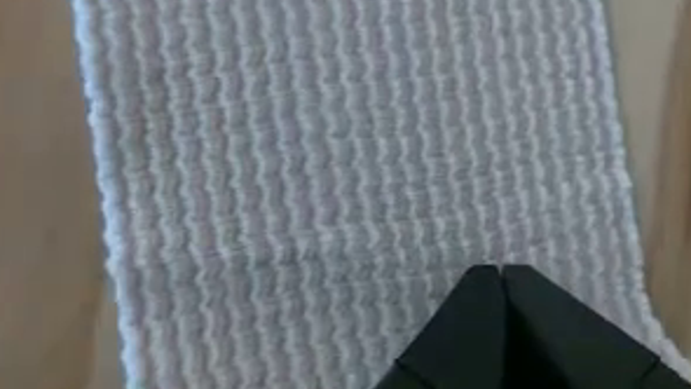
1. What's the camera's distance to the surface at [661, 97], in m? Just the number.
0.111
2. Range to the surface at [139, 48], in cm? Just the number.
10.1
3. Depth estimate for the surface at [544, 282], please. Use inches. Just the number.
3.8
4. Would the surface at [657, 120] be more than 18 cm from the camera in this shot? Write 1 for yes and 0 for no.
0
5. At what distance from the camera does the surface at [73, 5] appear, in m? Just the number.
0.100
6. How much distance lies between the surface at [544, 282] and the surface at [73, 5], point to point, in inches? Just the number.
2.8
